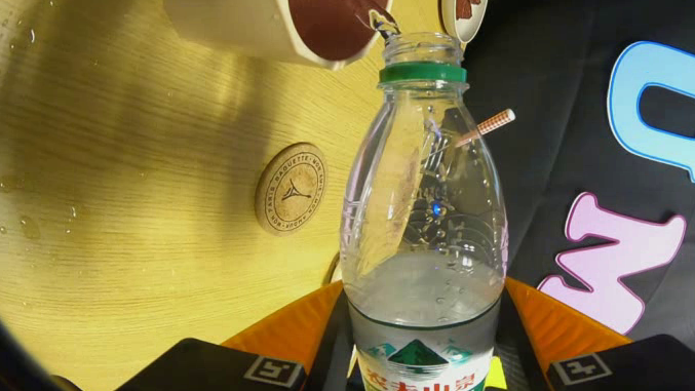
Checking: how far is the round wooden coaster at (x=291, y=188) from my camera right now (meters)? About 0.313 m.
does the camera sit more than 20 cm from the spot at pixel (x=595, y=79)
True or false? True.
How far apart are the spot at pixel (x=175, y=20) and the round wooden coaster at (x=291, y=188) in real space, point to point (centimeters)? About 19.8 cm.
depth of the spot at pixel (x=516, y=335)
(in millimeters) About 95 mm.
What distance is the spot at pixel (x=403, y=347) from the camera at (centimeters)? About 10.7 cm.
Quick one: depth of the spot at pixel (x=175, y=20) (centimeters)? About 15.2 cm.
